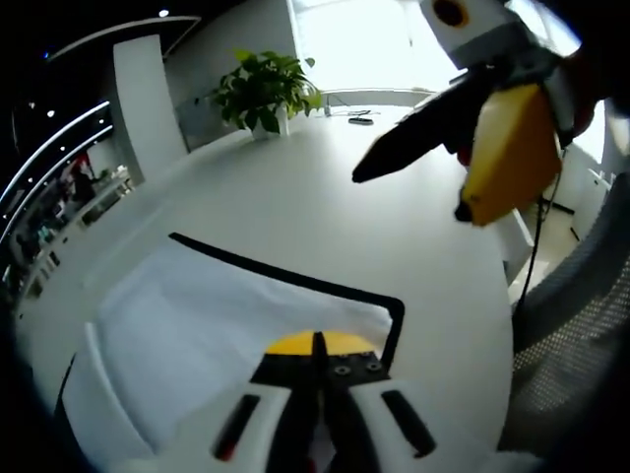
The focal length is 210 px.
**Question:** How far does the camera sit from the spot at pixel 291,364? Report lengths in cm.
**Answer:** Roughly 7.3 centimeters.

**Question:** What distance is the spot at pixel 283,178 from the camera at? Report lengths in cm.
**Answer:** Roughly 33.9 centimeters.

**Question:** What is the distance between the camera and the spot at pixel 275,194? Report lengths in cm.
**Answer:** Roughly 29.6 centimeters.

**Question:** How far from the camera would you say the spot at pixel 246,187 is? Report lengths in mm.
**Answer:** Roughly 336 millimeters.

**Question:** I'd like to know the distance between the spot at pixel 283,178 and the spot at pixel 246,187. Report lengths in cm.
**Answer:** Roughly 6.7 centimeters.

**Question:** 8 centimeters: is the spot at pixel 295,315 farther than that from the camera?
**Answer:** Yes.

